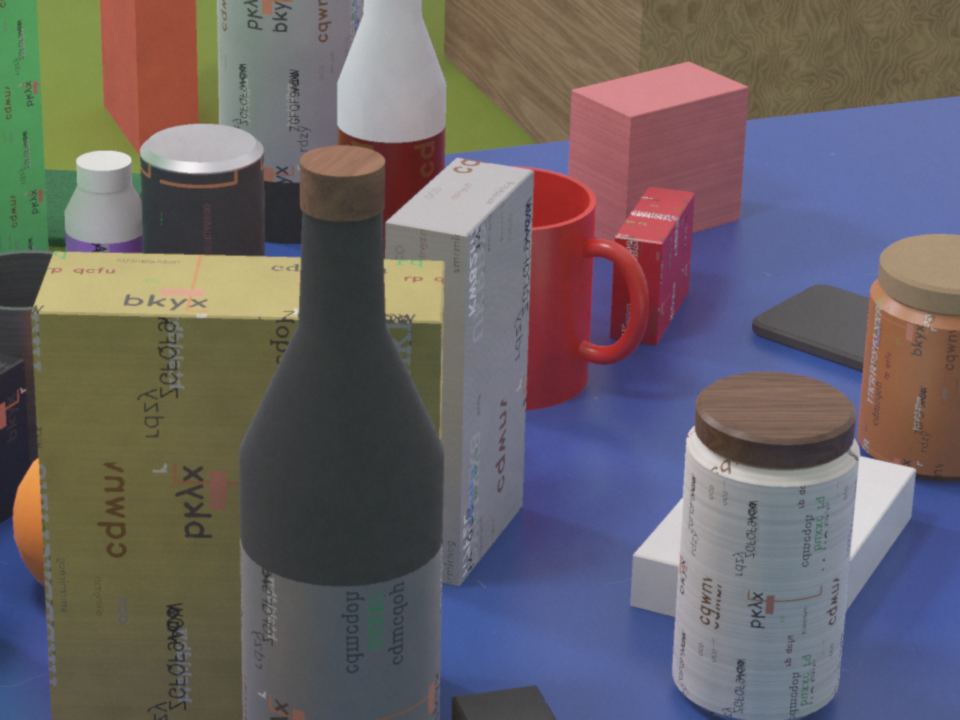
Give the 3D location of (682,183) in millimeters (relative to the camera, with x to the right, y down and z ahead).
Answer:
(123, -107, 1683)

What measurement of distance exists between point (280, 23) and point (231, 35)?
36 mm

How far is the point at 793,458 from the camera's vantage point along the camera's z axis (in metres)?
1.148

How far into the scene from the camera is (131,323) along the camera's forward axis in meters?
1.096

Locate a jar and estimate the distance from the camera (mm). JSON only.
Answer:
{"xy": [765, 546], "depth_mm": 1162}

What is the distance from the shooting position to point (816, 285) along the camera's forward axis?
1.617 meters

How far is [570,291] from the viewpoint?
4.797 ft

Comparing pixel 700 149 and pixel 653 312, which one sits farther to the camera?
pixel 700 149

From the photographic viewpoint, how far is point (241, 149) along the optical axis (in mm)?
1479

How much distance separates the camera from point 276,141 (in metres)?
1.647

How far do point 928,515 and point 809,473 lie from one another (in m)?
0.248

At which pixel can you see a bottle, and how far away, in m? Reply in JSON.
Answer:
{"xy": [341, 485], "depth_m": 0.993}

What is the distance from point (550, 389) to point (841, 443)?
0.341 metres

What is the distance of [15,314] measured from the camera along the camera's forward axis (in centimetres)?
134.0

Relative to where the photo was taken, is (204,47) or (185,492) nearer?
(185,492)

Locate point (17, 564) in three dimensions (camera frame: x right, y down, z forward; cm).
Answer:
(-22.0, 9.7, 131.8)

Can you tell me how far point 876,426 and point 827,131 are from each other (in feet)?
1.611

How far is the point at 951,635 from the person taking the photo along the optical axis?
4.196ft

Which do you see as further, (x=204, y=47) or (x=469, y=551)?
(x=204, y=47)
